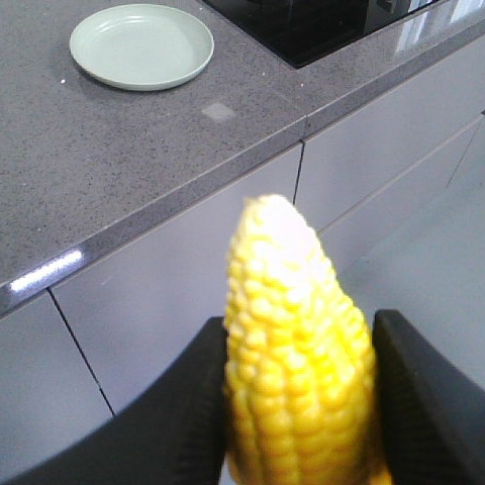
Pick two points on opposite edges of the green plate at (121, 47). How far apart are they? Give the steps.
Actual size ≈ 20.5 cm
Endpoints: (69, 47), (214, 47)
Apparent size = 214 - 69 = 145 px
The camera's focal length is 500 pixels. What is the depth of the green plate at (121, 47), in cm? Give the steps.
Distance from the camera = focal length × actual size / apparent size = 500 × 20.5 / 145 = 70.7 cm
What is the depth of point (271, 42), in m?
0.819
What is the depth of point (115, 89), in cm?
70.2
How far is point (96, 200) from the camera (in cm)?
58.7
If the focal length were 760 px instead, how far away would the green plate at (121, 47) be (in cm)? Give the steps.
Distance from the camera = focal length × actual size / apparent size = 760 × 20.5 / 145 = 107.4 cm
